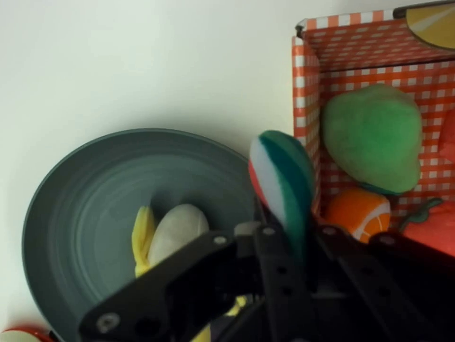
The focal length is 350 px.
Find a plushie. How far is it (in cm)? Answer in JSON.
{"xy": [283, 166], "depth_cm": 14.9}
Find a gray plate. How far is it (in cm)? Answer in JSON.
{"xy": [98, 190], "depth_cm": 31.4}
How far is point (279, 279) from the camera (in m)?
0.093
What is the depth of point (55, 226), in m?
0.320
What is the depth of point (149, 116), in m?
0.307
